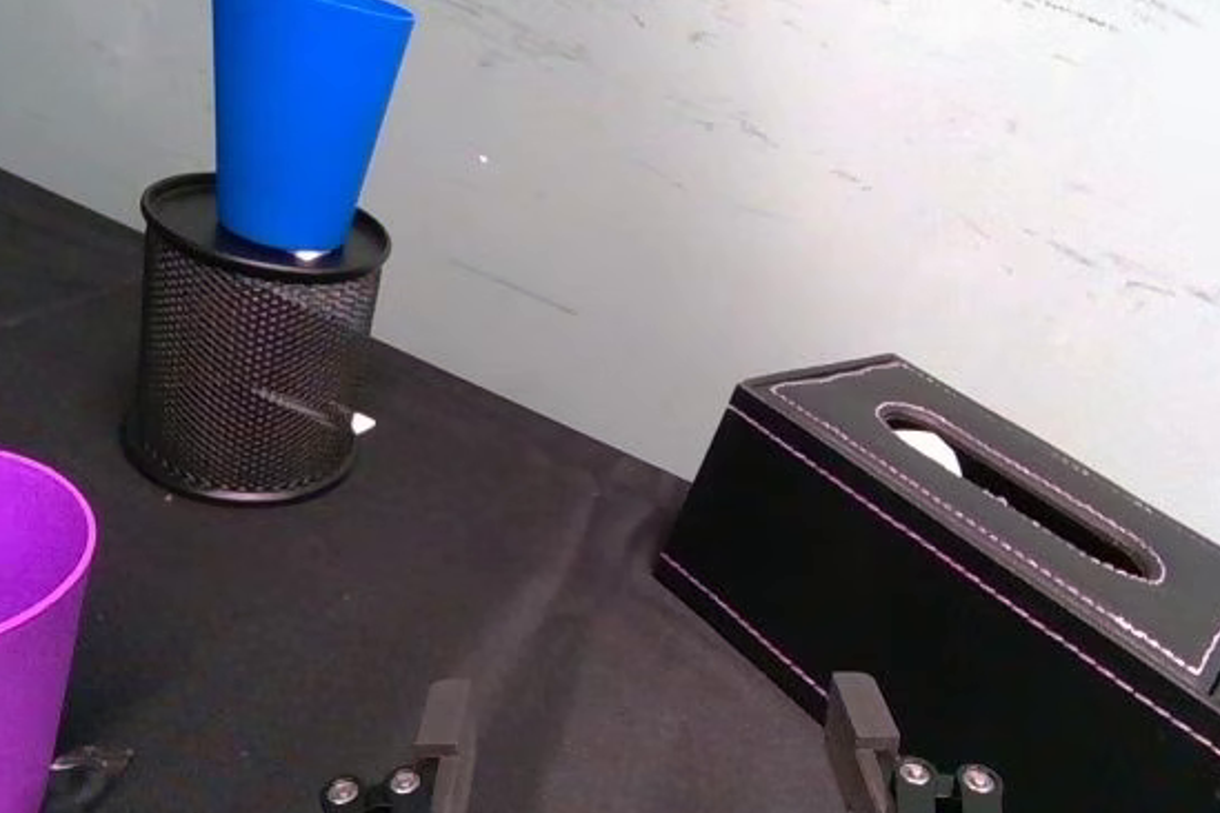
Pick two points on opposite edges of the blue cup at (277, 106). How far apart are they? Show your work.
Actual span ~ 5.1 cm
Edges: (216, 88), (376, 137)
Span in the image = sqrt((376 - 216)**2 + (137 - 88)**2) = 167 px
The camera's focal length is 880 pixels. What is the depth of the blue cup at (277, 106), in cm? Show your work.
Distance from the camera = focal length * actual span / span in the image = 880 * 5.1 / 167 = 26.9 cm
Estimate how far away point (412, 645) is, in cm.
29.4
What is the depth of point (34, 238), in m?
0.451
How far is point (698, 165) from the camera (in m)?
0.650
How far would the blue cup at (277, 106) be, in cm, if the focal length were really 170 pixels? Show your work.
Distance from the camera = focal length * actual span / span in the image = 170 * 5.1 / 167 = 5.2 cm
